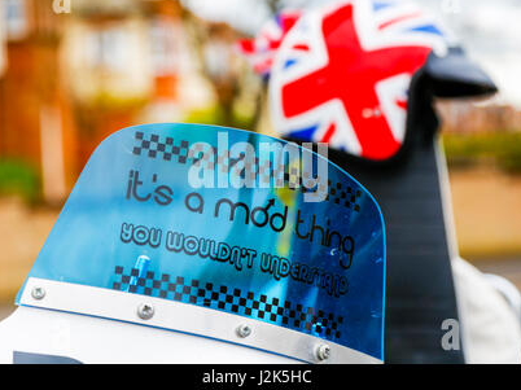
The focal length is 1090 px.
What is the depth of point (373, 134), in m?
1.383
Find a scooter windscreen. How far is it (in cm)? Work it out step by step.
Position in the image: (202, 259)
Opposite edges: (27, 279), (381, 240)
Span in the image = √((381 − 27)² + (279 − 240)²) = 356 px
Actual span ≈ 34.0 cm
Depth = focal length × actual span / span in the image = 1090 × 34.0 / 356 = 104.1 cm
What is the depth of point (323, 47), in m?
1.390
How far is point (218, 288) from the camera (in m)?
1.038
